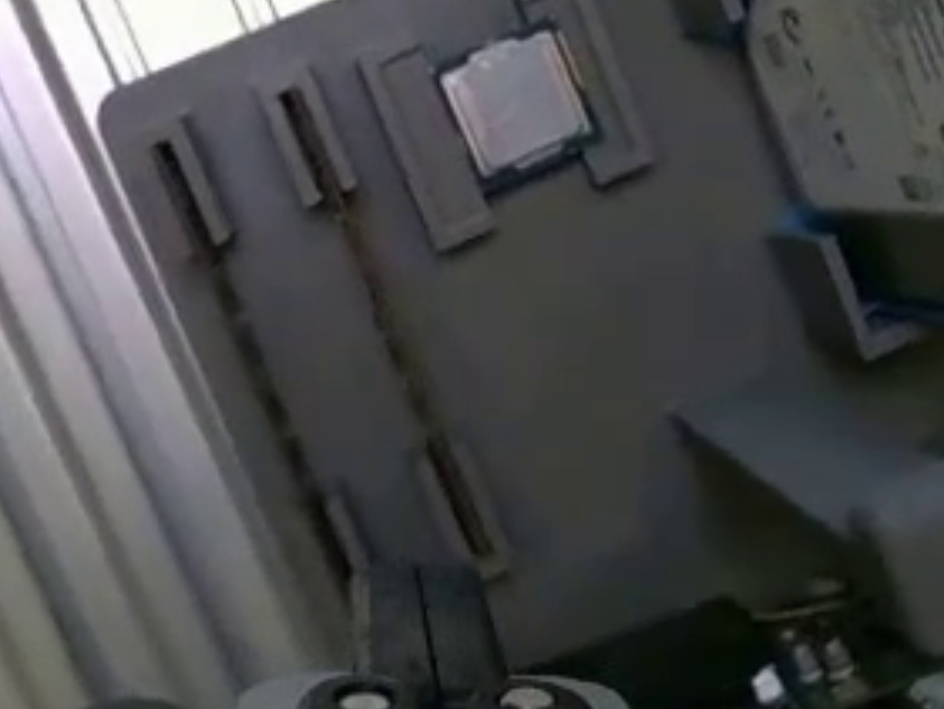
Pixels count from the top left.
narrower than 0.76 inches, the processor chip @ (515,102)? No.
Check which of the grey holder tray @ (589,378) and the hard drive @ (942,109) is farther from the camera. The grey holder tray.
